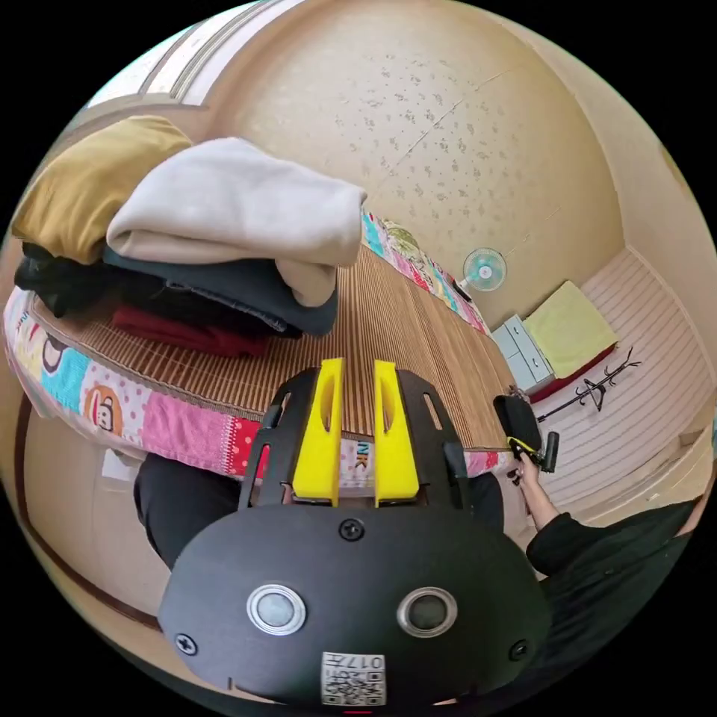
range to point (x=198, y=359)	26.9 cm
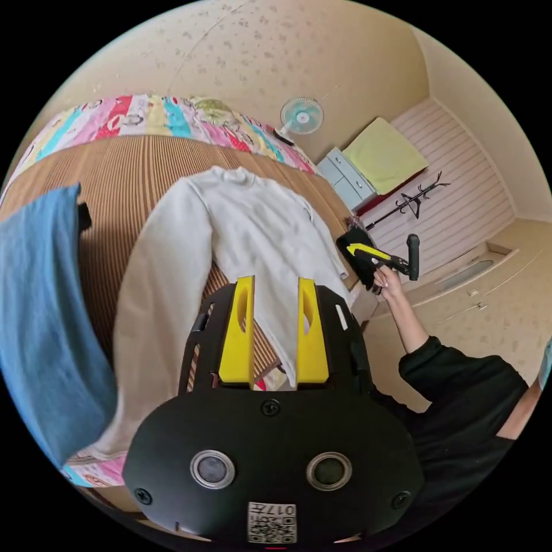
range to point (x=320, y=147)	187.7 cm
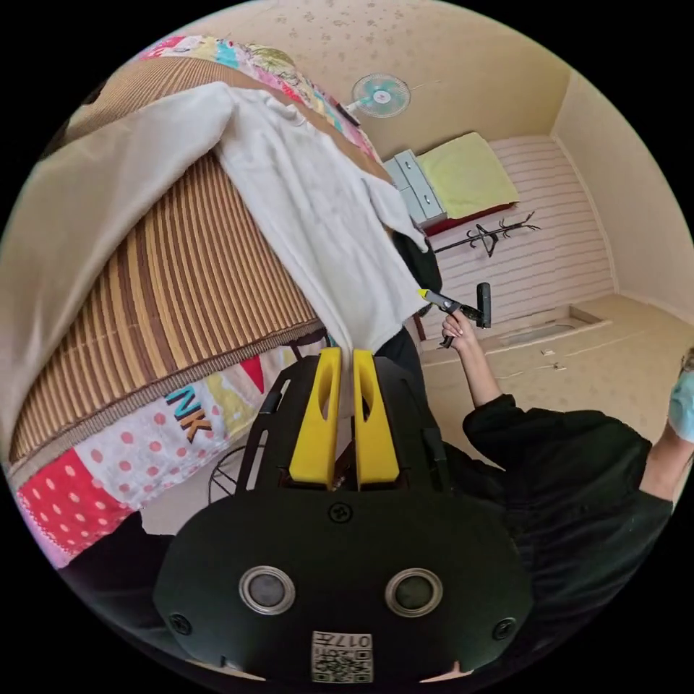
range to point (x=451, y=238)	217.6 cm
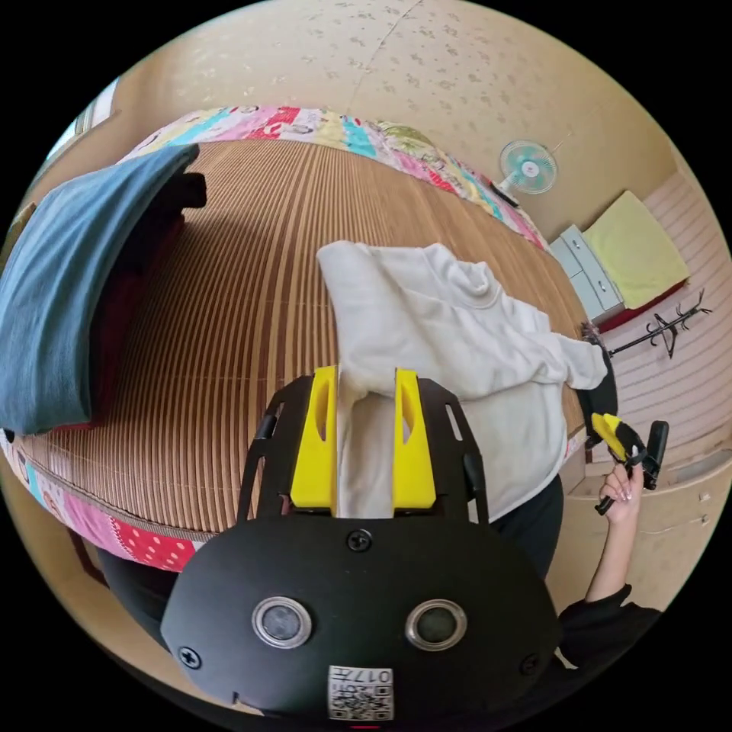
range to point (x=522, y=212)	102.0 cm
